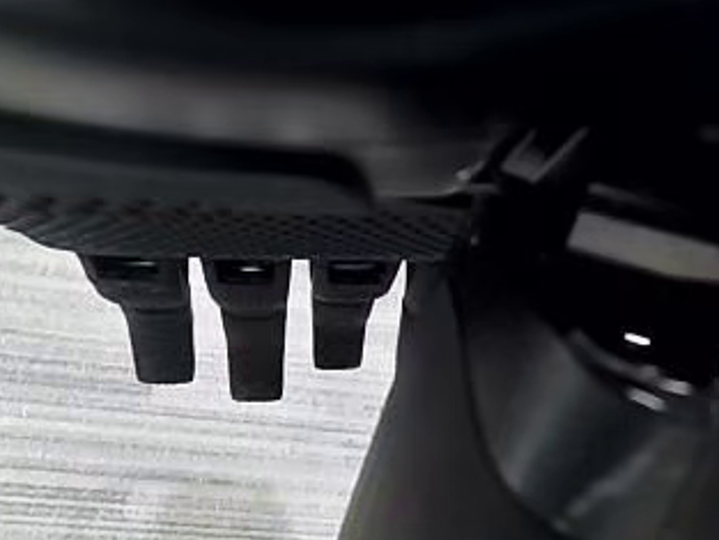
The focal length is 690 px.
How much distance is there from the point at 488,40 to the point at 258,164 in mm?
23

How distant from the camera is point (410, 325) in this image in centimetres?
7.3

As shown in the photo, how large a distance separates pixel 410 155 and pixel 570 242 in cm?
1.6

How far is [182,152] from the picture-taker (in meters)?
0.065

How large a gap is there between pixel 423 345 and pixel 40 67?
0.041 meters

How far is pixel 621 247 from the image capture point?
6.0cm

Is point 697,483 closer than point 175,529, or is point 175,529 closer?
point 697,483

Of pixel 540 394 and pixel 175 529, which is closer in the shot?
pixel 540 394

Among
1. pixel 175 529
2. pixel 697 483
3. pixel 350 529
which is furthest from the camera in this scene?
pixel 175 529

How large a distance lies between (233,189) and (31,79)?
0.064 ft

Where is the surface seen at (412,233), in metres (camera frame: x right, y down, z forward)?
(0.006, -0.004, 0.073)

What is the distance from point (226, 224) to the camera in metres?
0.080

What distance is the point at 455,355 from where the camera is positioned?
6.4 cm

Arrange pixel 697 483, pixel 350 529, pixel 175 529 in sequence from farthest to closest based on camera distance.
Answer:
1. pixel 175 529
2. pixel 350 529
3. pixel 697 483

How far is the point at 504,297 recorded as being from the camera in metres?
0.062

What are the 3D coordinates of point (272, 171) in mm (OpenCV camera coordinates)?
(-8, -9, 66)

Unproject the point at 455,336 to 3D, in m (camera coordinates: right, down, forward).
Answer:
(0.009, 0.006, 0.065)

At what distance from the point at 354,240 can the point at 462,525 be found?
0.032 m

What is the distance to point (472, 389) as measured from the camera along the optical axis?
0.062 meters

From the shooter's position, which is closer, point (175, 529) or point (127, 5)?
point (127, 5)

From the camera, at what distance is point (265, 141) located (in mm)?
64

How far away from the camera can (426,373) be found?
0.067 m
